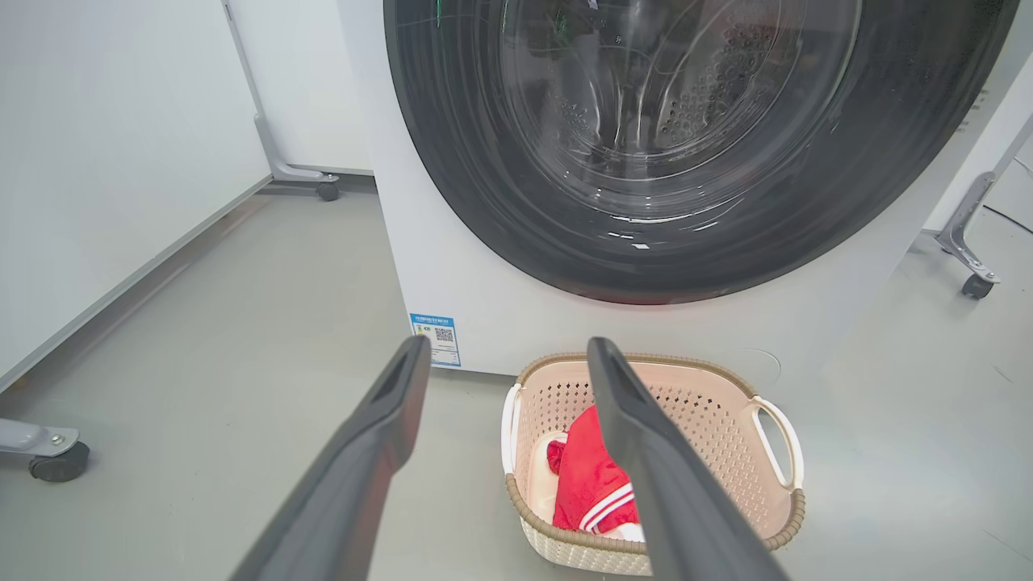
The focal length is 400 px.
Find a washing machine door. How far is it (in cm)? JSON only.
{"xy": [646, 266], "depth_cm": 40.4}
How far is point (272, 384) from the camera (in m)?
0.61
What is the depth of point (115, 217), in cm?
62.8
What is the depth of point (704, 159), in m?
0.39
